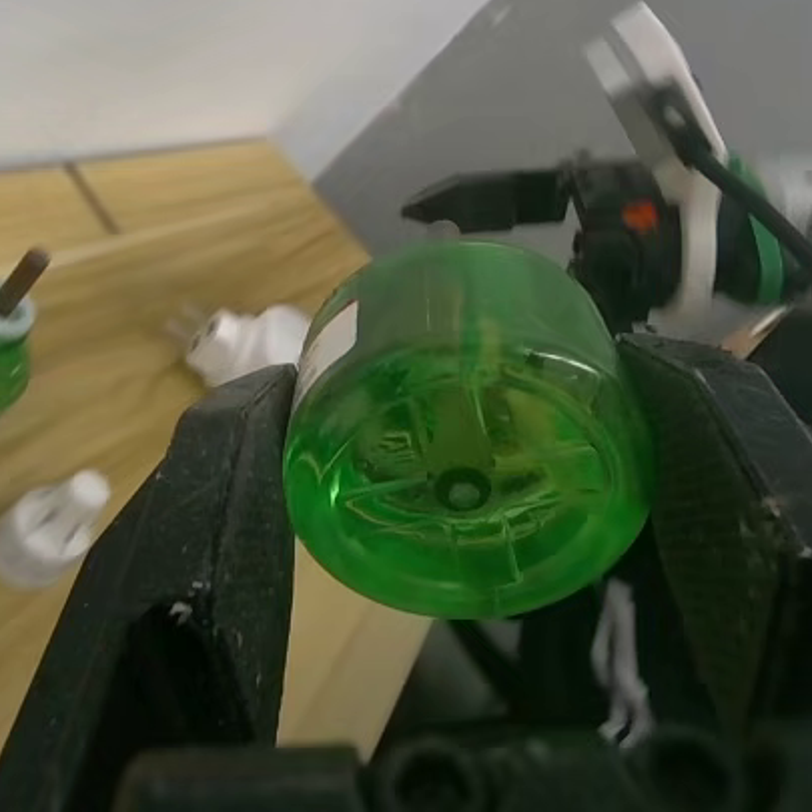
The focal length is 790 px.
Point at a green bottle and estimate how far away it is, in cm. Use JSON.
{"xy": [464, 430], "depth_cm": 9.2}
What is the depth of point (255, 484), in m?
0.082
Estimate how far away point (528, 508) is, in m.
0.096
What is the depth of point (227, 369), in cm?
36.0
